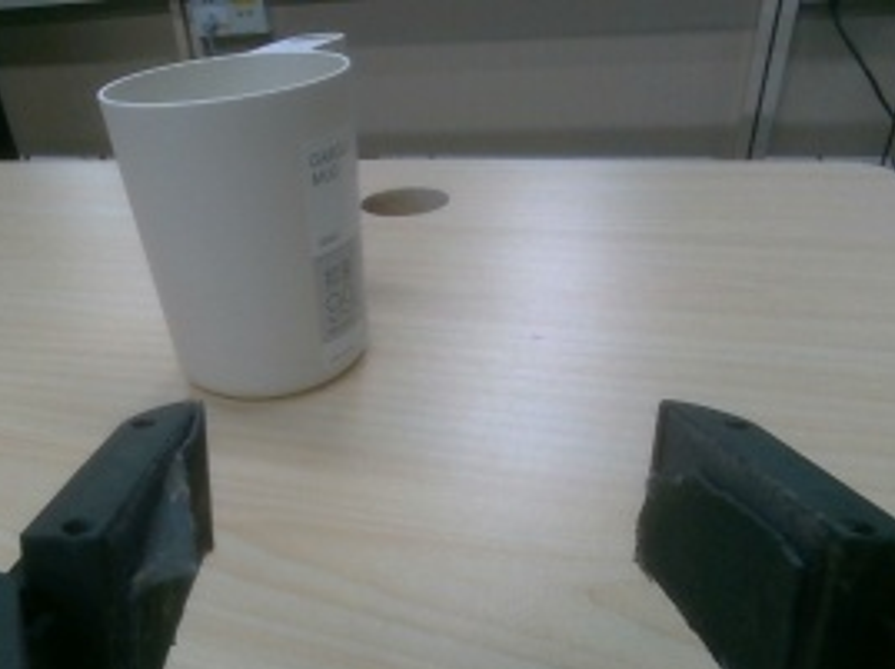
Operator: Give me the width of the white cup, please. Answer in cm.
Robot: My estimate is 6.6 cm.
Operator: Let me know the length of the white cup. Answer in cm.
Robot: 11.6 cm, roughly.
